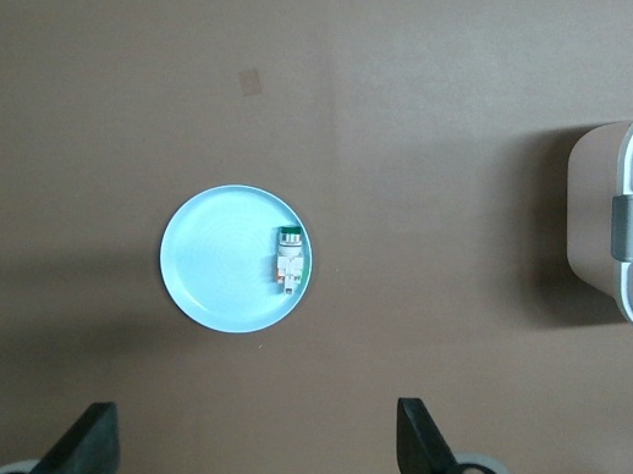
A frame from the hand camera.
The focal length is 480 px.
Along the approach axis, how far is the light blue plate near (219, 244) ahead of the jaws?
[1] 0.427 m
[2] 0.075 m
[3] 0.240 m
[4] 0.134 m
1

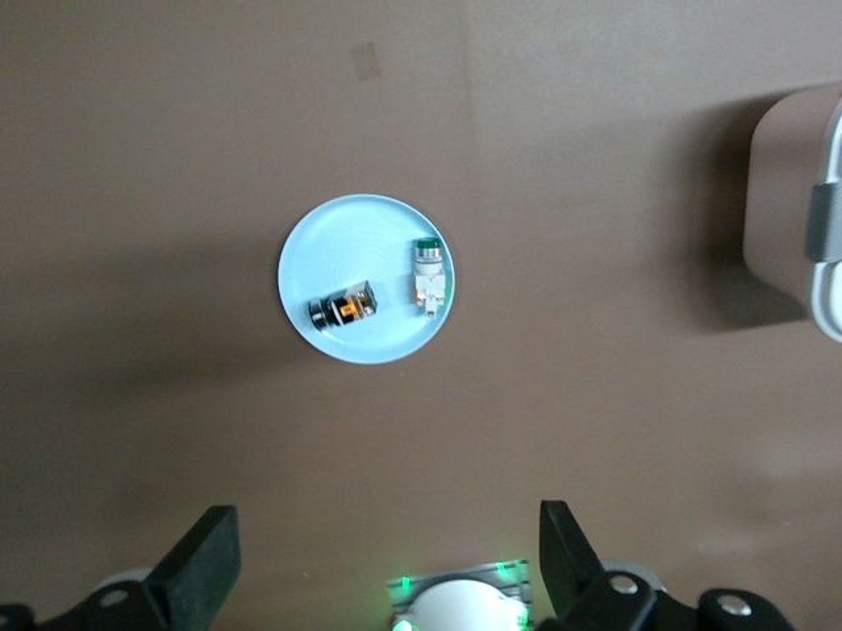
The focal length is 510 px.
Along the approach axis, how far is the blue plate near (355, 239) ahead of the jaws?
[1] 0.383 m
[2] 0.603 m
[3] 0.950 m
1

